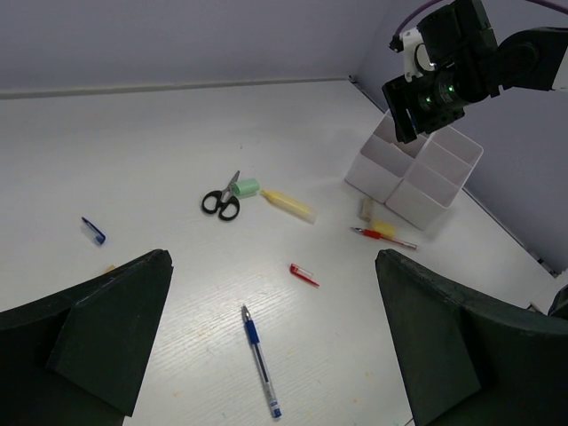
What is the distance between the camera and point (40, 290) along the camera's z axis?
384mm

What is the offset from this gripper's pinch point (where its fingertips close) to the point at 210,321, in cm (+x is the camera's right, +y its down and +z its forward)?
(-8.7, 11.0, 27.3)

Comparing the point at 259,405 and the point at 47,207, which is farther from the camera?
the point at 47,207

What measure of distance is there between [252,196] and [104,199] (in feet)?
0.722

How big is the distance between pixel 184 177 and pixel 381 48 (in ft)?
2.310

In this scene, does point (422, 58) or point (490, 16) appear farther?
point (490, 16)

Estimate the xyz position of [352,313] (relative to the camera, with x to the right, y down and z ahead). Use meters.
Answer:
(0.094, 0.136, 0.492)

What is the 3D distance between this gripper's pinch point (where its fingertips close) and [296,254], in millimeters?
381

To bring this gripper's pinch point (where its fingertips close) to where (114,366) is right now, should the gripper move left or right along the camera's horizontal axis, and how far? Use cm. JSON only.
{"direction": "left", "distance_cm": 4.6}

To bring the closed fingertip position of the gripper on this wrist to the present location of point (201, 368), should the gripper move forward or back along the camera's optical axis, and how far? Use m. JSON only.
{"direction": "forward", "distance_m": 0.236}

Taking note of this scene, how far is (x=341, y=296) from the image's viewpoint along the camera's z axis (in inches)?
19.83

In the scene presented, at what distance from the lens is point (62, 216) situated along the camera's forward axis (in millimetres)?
449

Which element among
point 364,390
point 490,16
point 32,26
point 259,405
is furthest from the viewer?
point 490,16

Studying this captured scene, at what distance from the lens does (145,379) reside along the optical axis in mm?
362

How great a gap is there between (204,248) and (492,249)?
0.560 meters

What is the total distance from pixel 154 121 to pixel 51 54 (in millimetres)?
194

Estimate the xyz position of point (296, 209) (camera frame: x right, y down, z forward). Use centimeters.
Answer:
(1.7, -1.3, 57.8)

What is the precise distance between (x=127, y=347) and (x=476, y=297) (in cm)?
10.6

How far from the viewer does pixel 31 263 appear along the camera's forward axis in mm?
400

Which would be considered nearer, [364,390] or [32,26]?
[364,390]

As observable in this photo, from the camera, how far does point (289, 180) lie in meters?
0.632

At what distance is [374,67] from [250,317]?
83.1cm

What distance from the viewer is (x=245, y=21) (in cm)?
72.1

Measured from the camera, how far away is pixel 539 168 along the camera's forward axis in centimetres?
71.6

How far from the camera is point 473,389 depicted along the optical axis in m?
0.074

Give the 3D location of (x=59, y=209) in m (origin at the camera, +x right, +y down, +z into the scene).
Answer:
(-0.301, -0.012, 0.455)

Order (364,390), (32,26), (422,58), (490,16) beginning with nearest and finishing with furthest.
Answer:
(364,390) → (422,58) → (32,26) → (490,16)
